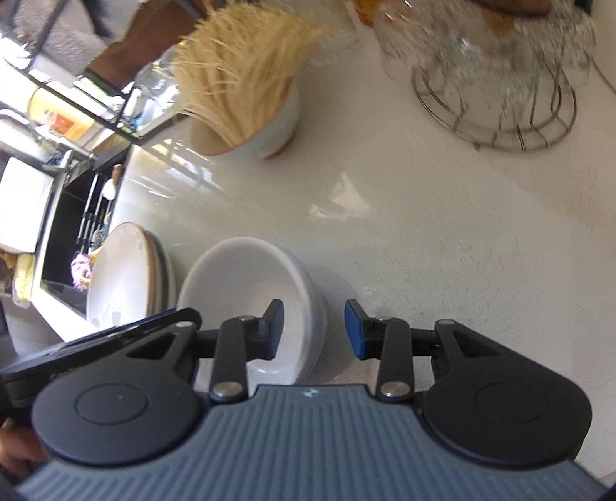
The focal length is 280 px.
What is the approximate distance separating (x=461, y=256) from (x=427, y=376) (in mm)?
86

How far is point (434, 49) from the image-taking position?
0.152 metres

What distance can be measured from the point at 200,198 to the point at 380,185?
209 millimetres

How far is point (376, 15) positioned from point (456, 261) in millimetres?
197

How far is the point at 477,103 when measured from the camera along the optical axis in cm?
18.8

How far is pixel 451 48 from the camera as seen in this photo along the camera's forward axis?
0.449 ft

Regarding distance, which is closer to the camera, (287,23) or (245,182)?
(287,23)

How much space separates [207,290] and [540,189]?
26.3 centimetres

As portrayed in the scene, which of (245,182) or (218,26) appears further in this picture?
(245,182)

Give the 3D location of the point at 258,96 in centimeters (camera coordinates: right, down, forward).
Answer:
(-4.5, -11.6, 21.4)

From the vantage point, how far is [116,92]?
393mm

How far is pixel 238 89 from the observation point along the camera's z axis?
8.48 inches

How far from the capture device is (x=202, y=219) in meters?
0.305

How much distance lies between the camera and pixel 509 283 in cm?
16.1

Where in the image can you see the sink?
(77,224)

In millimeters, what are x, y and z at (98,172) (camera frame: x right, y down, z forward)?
(-568, -170, 588)

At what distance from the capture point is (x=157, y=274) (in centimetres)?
24.9
